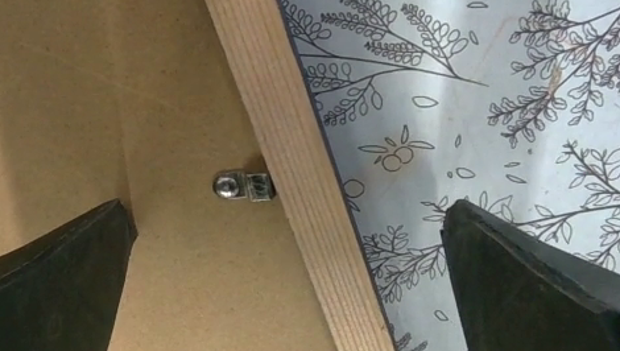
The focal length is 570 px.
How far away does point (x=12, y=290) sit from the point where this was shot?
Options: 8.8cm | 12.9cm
8.8cm
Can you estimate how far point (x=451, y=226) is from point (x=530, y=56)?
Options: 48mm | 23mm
48mm
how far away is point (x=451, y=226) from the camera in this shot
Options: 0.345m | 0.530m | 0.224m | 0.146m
0.146m
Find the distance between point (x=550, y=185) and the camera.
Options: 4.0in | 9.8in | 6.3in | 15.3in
6.3in
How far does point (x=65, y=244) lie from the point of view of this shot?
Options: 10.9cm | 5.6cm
10.9cm
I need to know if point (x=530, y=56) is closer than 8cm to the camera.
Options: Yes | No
No
